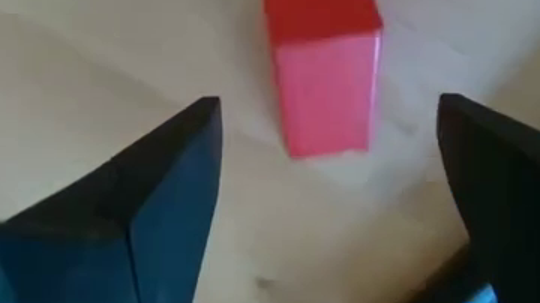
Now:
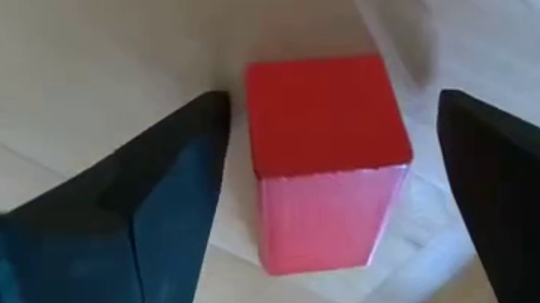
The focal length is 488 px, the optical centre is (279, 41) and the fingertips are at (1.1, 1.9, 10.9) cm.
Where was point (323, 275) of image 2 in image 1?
[332, 157]
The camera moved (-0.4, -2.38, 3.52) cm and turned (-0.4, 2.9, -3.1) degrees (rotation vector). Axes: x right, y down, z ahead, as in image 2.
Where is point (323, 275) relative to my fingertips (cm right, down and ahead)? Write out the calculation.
Match in image 1: (332, 157)
Lens distortion: small
Without the rotation = (332, 157) rotated by (0.4, -2.9, 3.1) degrees = (301, 155)
Disparity in y = 155 - 275 = -120 px
Pixels from centre = 155 - 41 = 114 px
Depth = (focal length * move down - pixels from centre * move ahead) / disparity = (488 * (-2.38) - 114 * 3.52) / (-120) = (-1161.44 - 401.28) / (-120) = -1562.72 / (-120) = 13.0 cm
Right of the camera = (x - centre x) * depth / focal length = (323 - 279) * 13.0 / 488 = 1.2 cm
Down from the camera = (y - centre y) * depth / focal length = (275 - 41) * 13.0 / 488 = 6.2 cm
From the fingertips = (right, down, depth) - fingertips = (1.2, 6.2, 13.0) - (1.1, 1.9, 10.9) = (0.1, 4.3, 2.1) cm
Between the fingers? no
